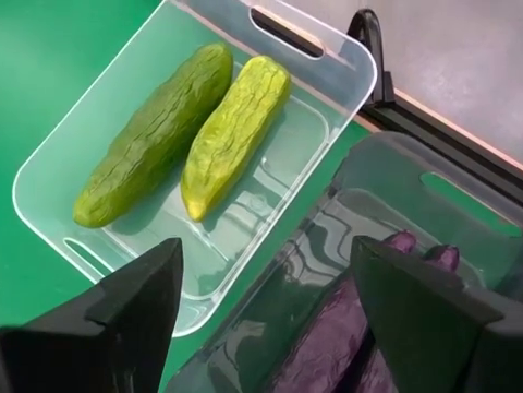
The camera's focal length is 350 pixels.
**Would the gripper have to move left or right to meet the dark bin near (447,236)? Return JSON.**
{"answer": "right"}

**Please tell me the depth of the dark bin near (447,236) as seen from the camera. (in inches) Return JSON.**
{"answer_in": 9.0}

